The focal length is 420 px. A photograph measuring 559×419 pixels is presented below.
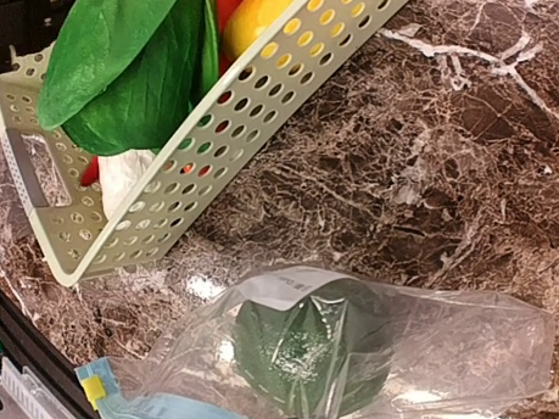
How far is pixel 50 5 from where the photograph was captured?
21.3cm

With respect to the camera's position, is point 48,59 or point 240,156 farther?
point 48,59

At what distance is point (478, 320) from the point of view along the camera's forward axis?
193 mm

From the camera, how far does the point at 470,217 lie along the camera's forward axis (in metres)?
0.20

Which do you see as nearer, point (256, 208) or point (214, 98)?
point (214, 98)

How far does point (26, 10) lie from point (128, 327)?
0.24 meters

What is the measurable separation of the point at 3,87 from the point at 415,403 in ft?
1.20

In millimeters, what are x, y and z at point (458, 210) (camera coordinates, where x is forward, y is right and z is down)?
(204, 93, 0)

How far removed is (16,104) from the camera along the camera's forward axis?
0.919 feet

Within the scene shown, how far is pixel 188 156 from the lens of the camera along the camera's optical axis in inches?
7.82

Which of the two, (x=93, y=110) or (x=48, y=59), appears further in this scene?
(x=48, y=59)

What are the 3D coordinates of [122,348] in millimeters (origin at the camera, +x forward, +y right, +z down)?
(314, -130, 113)

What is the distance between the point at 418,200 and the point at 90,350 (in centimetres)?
30.1

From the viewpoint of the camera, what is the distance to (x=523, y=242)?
0.615ft

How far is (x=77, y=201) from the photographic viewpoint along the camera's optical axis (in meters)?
0.27

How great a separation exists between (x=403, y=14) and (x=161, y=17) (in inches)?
5.44

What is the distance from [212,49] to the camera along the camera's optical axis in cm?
18.8

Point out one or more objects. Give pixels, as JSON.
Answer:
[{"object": "dark green round food", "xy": [306, 350]}, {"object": "clear zip-top bag", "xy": [415, 344]}]
